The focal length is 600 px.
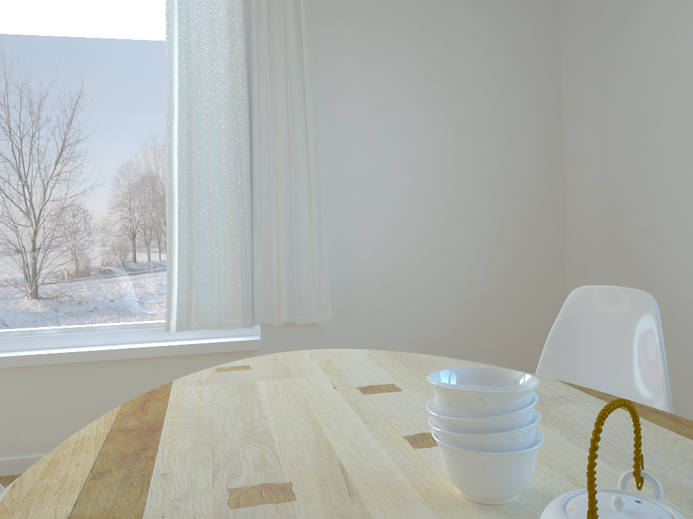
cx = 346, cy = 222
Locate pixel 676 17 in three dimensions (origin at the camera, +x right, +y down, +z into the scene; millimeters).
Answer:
(1388, -862, 2521)

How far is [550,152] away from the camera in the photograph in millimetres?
3321

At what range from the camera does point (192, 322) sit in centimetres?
279

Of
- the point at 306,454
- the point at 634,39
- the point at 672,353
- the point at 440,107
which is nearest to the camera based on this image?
the point at 306,454

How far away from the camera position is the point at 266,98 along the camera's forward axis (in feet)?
9.51

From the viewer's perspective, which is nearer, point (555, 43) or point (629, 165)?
point (629, 165)

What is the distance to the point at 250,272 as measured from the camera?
283cm

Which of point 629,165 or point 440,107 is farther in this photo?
point 440,107

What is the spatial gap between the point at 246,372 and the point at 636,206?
2084 mm

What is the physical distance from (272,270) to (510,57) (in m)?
1.73

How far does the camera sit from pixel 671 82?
2.55 meters

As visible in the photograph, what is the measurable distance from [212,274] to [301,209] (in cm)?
53

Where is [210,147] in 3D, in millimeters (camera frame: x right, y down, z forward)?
(-636, -348, 2808)

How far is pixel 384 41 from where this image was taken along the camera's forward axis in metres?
3.11

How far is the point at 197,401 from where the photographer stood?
1289mm

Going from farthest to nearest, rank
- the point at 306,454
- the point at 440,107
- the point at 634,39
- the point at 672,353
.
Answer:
the point at 440,107 > the point at 634,39 > the point at 672,353 > the point at 306,454

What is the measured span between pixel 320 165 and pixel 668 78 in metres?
1.60

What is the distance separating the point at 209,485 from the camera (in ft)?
2.85

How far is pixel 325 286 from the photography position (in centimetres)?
295

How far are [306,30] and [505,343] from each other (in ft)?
6.38

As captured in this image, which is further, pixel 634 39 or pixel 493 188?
pixel 493 188

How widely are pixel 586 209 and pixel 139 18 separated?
246cm

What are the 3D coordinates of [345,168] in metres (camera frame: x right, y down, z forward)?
(-0.01, -0.27, 3.06)
